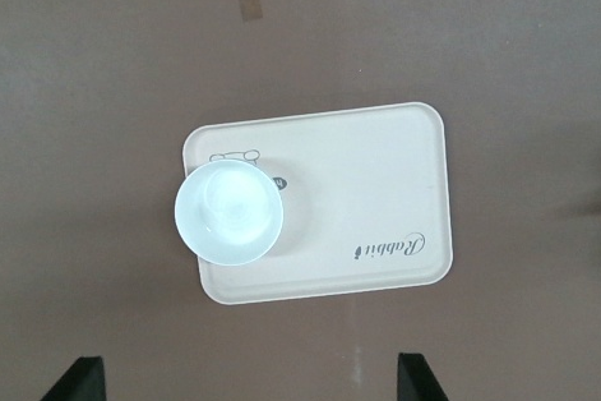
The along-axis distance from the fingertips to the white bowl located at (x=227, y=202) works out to 0.416 m.
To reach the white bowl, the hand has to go left.
